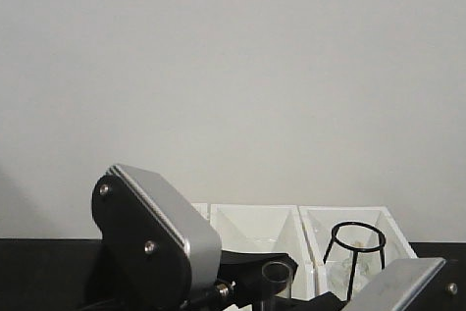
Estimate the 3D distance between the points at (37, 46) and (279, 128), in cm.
43.9
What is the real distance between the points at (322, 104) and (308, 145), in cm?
7.9
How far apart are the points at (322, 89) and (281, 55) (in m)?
0.094
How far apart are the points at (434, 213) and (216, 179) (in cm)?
42.9
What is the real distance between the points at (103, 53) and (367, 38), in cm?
44.3
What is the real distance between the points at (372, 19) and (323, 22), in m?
0.080
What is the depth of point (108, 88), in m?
0.836
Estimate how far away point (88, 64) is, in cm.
82.5
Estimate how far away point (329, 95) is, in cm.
83.8
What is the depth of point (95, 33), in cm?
80.3
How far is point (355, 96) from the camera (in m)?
0.837
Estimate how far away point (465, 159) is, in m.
0.887
